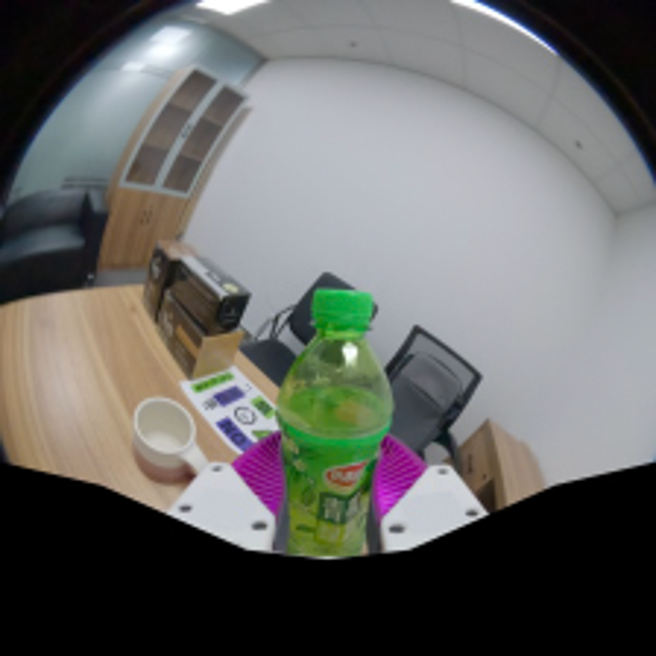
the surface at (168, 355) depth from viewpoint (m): 0.393
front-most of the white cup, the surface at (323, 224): white cup
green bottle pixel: (332, 426)
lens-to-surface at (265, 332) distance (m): 1.772
